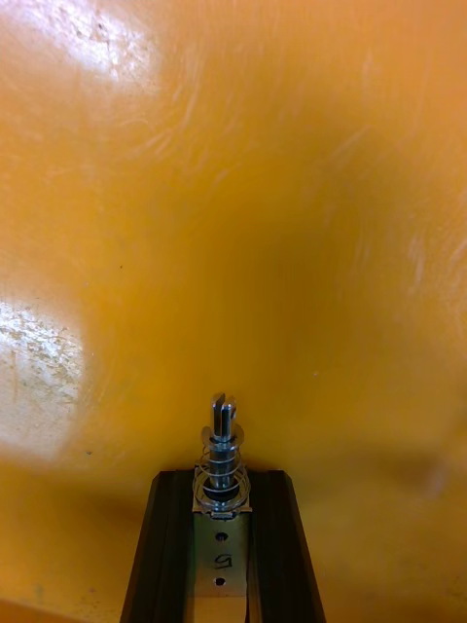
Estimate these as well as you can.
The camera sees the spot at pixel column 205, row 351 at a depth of 8.2 cm.
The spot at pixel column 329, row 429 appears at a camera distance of 9.1 cm.
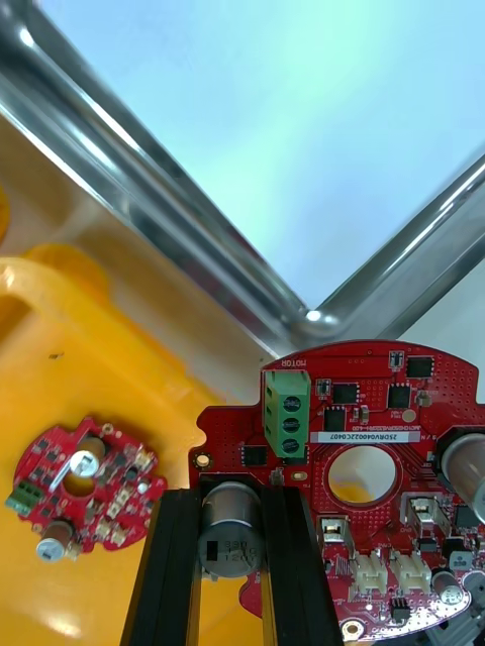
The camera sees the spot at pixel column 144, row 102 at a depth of 18.1 cm.
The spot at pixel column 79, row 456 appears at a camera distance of 21.5 cm.
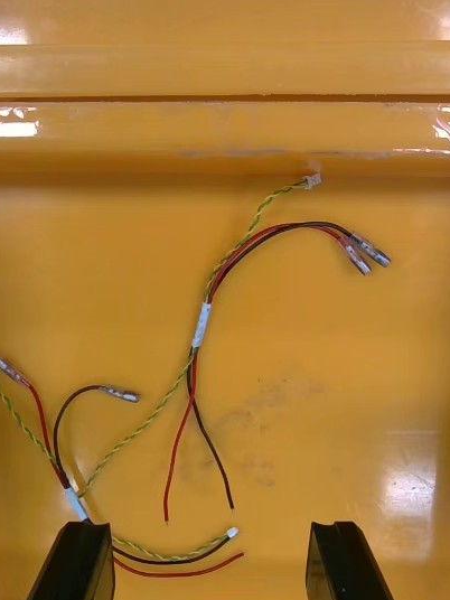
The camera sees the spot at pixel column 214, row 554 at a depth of 26.0 cm.
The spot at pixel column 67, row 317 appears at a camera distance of 22.5 cm.
